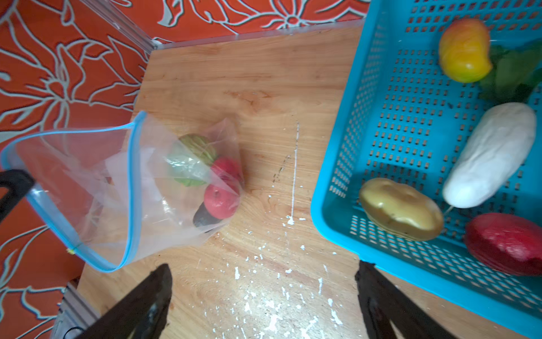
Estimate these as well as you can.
- Determine the left-right offset of the green cabbage at (199,145) from the fingertips. Answer in a sentence.
- To line the gripper up with the green cabbage at (199,145), it needs to move 120mm to the left.
- The teal basket at (331,188), left or right of the fingertips, and how much? Answer in a sentence.
- The side offset from the fingertips to the teal basket at (331,188) works out to 87mm to the right.
- Quick one: gripper-relative move to the mango at (463,49), all three components? Answer in a sentence.
- The TCP reaches the mango at (463,49) after a tool-frame translation of 260mm to the right, 100mm up and 215mm forward.
